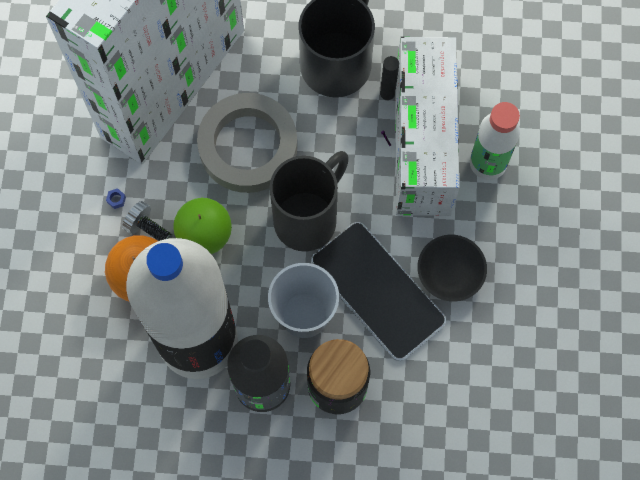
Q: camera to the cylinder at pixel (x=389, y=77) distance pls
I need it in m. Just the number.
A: 1.38
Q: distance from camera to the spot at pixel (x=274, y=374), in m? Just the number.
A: 1.22
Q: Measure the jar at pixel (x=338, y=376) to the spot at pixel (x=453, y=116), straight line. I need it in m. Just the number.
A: 0.31
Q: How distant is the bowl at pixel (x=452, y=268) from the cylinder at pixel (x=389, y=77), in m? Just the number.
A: 0.23
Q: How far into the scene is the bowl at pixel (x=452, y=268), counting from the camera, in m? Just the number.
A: 1.37
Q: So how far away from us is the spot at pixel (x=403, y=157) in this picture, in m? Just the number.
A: 1.32
